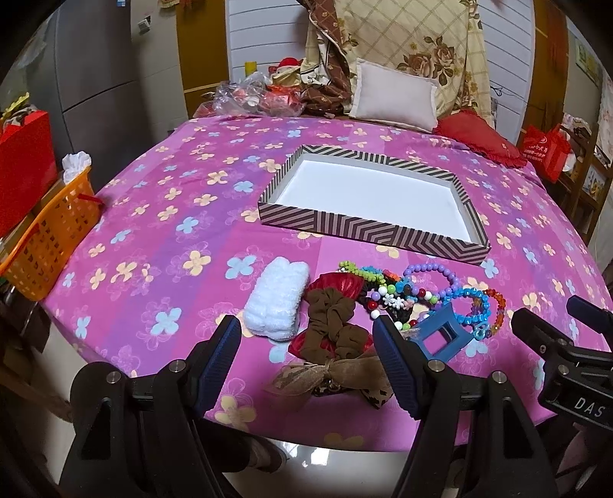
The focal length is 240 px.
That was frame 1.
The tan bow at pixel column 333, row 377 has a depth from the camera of 15 centimeters.
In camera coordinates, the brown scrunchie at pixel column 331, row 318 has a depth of 19 centimeters.
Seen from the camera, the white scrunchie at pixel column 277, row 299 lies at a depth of 20 centimeters.
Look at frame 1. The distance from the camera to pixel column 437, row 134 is 78 centimeters.
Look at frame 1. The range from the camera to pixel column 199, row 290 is 25 centimeters.
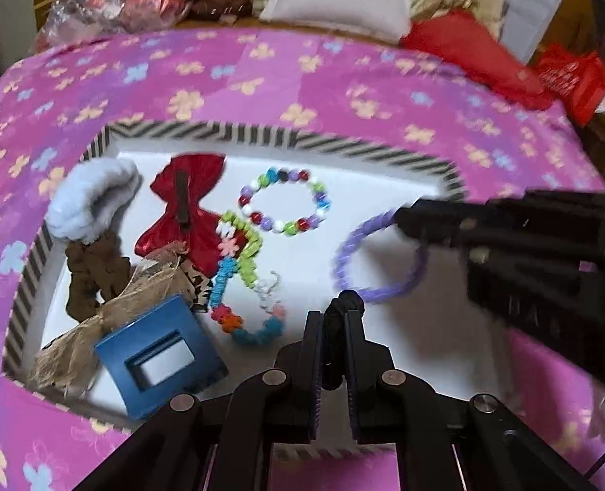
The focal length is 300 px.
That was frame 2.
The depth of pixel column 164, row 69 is 35 centimeters.
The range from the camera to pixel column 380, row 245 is 22 centimeters.
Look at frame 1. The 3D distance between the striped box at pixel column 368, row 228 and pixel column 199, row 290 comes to 22 centimeters.
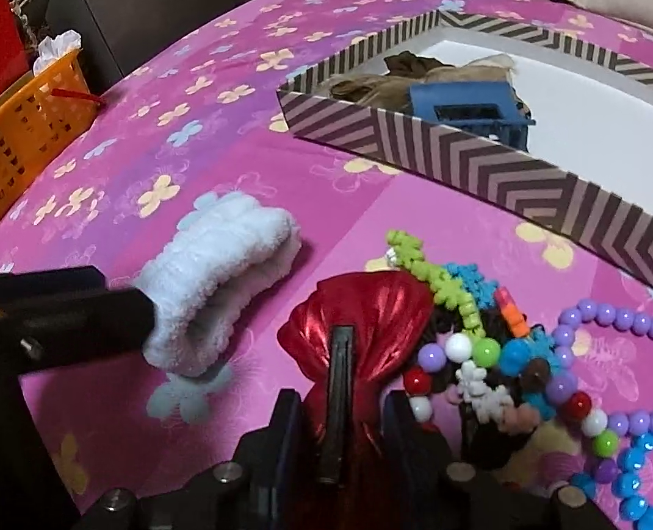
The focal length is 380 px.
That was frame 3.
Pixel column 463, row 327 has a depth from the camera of 12 centimeters.
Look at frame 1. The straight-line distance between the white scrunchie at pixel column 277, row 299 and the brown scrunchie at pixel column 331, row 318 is 5 centimeters.
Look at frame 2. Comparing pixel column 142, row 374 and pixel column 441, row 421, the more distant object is pixel column 142, row 374.
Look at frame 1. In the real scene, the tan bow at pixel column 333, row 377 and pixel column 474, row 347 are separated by 17 centimeters, point to point.
